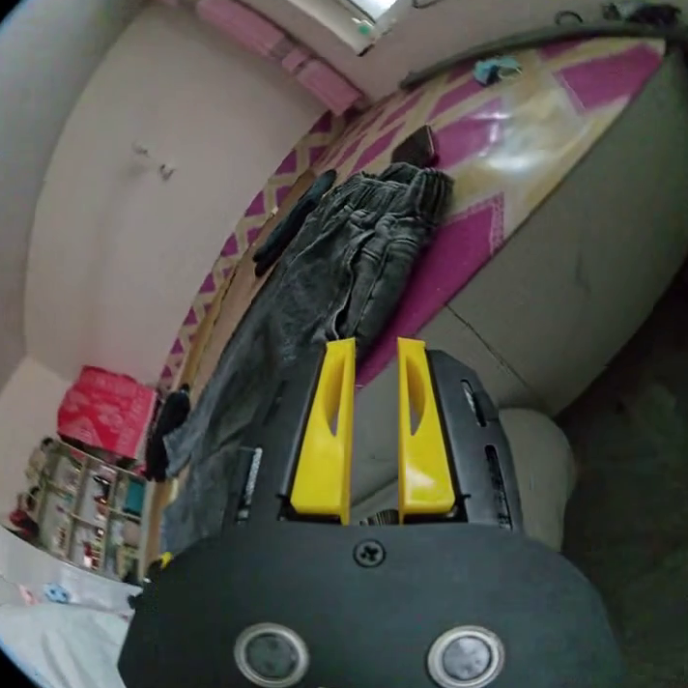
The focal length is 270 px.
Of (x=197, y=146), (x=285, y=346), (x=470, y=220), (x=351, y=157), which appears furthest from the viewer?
(x=197, y=146)

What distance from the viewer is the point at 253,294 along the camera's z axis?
3.522 ft

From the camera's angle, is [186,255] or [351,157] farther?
[186,255]

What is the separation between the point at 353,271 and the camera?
0.365 meters

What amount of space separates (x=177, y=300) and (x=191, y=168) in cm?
143.4

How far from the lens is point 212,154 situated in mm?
2059

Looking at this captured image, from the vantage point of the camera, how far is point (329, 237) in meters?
0.484

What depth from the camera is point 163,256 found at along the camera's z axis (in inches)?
98.77

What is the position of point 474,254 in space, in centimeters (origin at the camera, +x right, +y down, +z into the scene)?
(15.9, -11.1, 30.2)

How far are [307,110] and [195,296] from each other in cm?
224.7

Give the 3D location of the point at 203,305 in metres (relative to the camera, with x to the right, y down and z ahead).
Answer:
(-1.616, -0.427, 2.934)

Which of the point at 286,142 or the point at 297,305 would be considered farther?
the point at 286,142

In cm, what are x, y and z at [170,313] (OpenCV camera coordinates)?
(-206.1, -35.0, 291.7)

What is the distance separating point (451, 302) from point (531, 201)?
0.166 metres

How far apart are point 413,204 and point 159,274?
317.1 centimetres

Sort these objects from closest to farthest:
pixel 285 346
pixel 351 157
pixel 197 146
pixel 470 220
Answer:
1. pixel 470 220
2. pixel 285 346
3. pixel 351 157
4. pixel 197 146

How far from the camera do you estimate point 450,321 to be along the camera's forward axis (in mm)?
326

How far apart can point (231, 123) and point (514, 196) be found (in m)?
2.773

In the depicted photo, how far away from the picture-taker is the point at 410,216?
31.8 centimetres

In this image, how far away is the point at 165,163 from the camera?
1.978 m

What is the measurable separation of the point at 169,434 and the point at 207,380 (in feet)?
1.170

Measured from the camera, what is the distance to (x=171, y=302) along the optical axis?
2841 mm

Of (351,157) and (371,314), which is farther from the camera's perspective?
(351,157)
